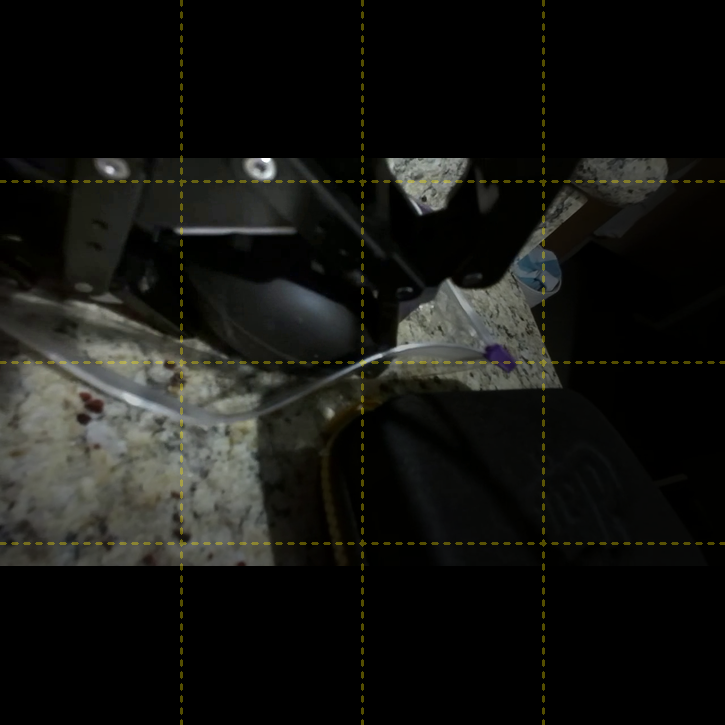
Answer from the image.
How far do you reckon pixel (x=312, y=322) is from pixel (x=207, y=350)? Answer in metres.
0.045
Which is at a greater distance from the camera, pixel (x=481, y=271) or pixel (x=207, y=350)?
pixel (x=207, y=350)
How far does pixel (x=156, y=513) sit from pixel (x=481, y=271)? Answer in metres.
0.117
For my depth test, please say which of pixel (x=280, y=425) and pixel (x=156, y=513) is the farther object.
pixel (x=280, y=425)
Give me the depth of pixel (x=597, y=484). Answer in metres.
0.146
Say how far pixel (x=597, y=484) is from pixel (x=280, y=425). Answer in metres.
0.117
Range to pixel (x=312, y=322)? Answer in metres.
0.152
